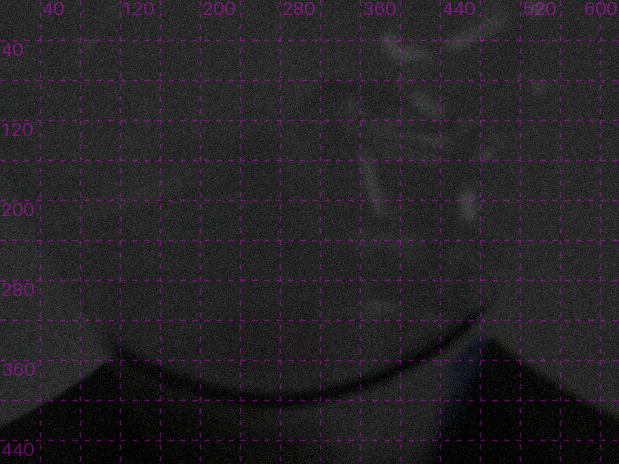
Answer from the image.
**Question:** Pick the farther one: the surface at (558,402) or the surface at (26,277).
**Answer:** surface at (26,277)

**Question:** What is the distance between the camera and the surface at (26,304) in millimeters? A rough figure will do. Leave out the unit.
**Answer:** 205

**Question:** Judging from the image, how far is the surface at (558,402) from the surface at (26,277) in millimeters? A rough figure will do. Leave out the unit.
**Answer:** 208

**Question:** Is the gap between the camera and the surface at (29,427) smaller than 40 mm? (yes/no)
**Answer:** no

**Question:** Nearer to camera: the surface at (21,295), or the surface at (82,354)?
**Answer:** surface at (21,295)

